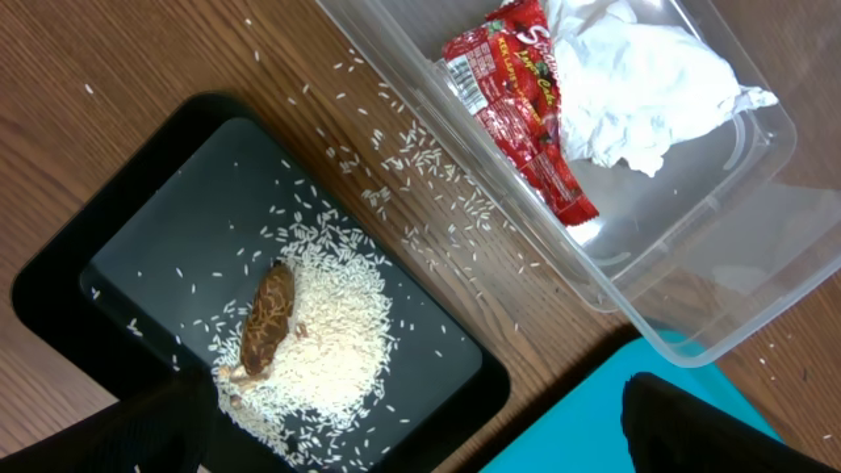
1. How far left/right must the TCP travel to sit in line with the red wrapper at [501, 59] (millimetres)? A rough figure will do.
Right by 45 millimeters.
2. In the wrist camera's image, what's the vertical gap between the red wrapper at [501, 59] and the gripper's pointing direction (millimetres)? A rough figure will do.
Up by 57 millimeters.
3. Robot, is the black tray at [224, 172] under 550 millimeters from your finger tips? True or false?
True.
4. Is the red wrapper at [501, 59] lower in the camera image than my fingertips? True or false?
False.
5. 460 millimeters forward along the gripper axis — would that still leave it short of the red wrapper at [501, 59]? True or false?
False.
